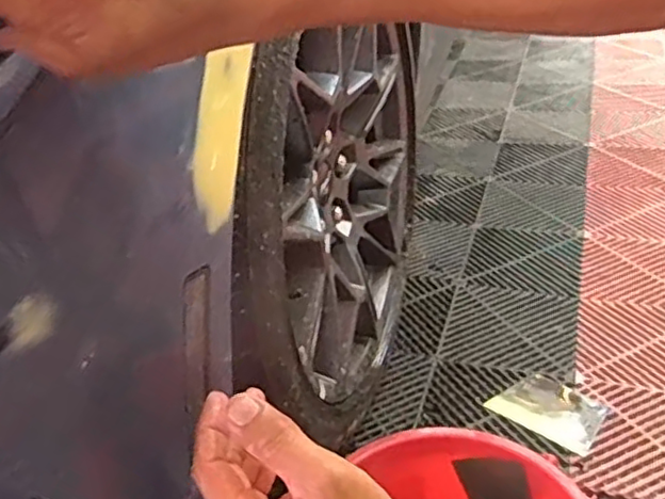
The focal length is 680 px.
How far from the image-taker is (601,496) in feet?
2.660

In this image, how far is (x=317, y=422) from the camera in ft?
2.322

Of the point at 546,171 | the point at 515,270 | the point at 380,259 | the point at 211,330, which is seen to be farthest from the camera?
the point at 546,171

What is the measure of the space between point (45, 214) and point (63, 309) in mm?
50

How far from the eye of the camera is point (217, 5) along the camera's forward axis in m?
0.303

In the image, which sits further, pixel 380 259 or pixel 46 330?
pixel 380 259

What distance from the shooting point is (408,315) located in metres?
1.141

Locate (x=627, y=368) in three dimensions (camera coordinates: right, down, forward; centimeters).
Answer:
(42.7, 17.3, 100.0)

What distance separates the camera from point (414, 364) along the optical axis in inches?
40.92

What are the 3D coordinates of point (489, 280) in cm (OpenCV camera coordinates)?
(27.5, 5.6, 120.3)

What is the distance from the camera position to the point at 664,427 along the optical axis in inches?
35.54

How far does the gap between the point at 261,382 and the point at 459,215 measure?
89.0 cm

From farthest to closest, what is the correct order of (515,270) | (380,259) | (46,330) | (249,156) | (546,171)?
(546,171)
(515,270)
(380,259)
(249,156)
(46,330)

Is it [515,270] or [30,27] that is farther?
[515,270]

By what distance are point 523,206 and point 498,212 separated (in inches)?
2.30

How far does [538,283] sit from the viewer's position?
1193mm

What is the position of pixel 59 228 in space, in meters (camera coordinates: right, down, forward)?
(-0.136, -0.010, 0.336)

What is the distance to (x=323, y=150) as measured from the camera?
2.753ft

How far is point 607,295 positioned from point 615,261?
111mm

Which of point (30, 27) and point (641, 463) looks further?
point (641, 463)

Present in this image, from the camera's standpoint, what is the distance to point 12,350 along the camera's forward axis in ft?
1.072

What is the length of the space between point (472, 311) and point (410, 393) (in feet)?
0.694

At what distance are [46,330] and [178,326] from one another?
3.95 inches
